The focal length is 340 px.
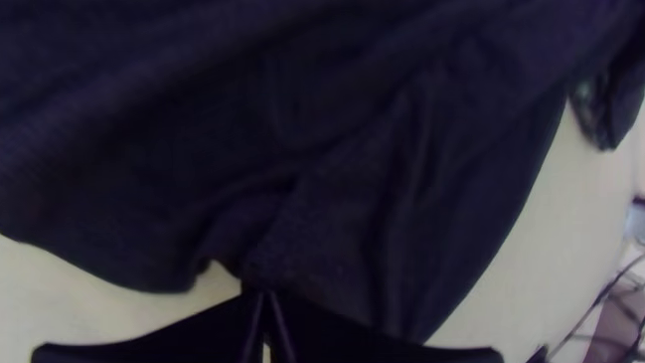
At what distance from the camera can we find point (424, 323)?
0.206m

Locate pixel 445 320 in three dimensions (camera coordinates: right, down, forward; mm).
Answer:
(89, 93, 214)

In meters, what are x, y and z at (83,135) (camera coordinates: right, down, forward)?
(-0.087, -0.019, 0.103)

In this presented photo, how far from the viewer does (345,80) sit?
0.518 feet

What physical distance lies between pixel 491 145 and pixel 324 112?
0.128 meters

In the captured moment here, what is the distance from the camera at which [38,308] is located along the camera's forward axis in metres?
0.110

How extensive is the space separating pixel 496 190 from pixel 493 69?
0.082m

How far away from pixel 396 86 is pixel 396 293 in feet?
0.370

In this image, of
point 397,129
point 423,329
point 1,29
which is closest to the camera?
point 1,29

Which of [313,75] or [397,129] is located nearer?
[313,75]

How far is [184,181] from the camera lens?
0.432 feet

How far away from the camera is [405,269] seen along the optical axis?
185 millimetres

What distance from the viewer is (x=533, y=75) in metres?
0.224

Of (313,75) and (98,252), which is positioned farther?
(313,75)

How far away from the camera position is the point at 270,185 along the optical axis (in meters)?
0.148

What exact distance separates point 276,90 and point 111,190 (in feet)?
0.265

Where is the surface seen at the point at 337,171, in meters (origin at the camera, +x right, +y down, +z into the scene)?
(0.007, -0.005, 0.159)

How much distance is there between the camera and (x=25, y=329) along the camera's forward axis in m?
0.107

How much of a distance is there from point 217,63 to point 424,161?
0.121 metres

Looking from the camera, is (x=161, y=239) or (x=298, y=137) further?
(x=298, y=137)

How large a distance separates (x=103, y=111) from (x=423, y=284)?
0.188 m

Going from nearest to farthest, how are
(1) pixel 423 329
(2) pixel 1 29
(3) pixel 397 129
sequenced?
(2) pixel 1 29 → (3) pixel 397 129 → (1) pixel 423 329

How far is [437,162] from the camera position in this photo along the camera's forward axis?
193 mm
